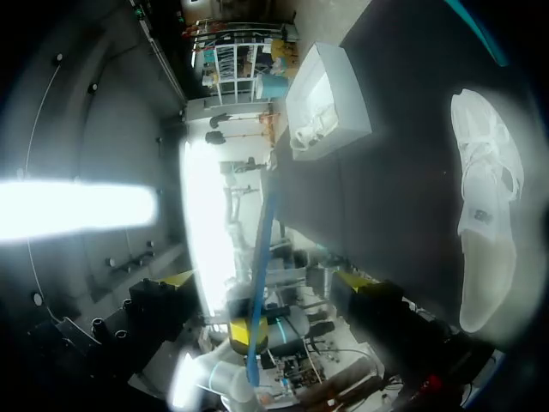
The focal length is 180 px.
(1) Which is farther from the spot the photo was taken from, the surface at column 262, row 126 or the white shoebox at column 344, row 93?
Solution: The surface at column 262, row 126 is further.
